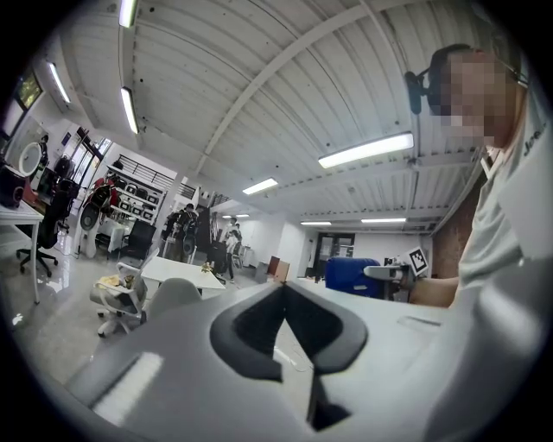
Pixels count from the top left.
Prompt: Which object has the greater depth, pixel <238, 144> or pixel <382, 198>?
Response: pixel <382, 198>

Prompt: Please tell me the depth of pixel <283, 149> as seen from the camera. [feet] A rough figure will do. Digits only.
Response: 7

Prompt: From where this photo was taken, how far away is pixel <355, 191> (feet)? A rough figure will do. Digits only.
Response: 9

